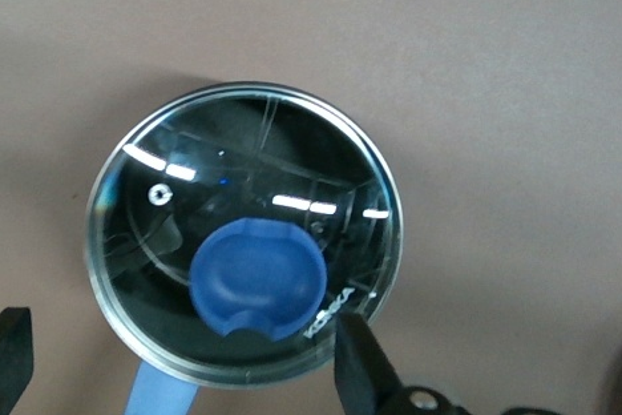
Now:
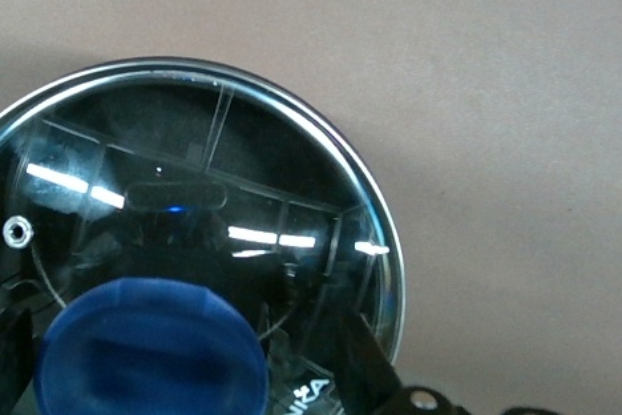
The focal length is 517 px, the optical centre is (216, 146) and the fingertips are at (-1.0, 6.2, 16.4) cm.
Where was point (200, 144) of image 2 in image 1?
[252, 136]
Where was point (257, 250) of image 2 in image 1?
[295, 214]
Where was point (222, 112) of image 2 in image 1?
[270, 114]
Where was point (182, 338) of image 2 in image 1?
[276, 253]
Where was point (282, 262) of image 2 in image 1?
[313, 223]
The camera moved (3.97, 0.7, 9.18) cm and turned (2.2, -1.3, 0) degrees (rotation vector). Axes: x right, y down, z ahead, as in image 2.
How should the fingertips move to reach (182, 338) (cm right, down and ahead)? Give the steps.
Same point in image 1: (276, 253)
Lens distortion: small
With the camera's turn undone = (276, 253) rotated by (-2.2, 1.3, 0) degrees = (289, 274)
Disparity in x = 289 - 182 = 107 px
Pixels from centre = 289 - 216 = 73 px
Depth = (focal length * move right - pixels from centre * move ahead) / disparity = (517 * 3.97 - 73 * 9.18) / 107 = (2052.49 - 670.14) / 107 = 1382.35 / 107 = 12.9 cm
Right of the camera = (x - centre x) * depth / focal length = (182 - 216) * 12.9 / 517 = -0.8 cm
Down from the camera = (y - centre y) * depth / focal length = (338 - 146) * 12.9 / 517 = 4.8 cm
Offset = (right, down, depth) - fingertips = (-0.8, 4.8, 12.9) - (-1.0, 6.2, 16.4) = (0.2, -1.4, -3.5) cm
Between the fingers? maybe
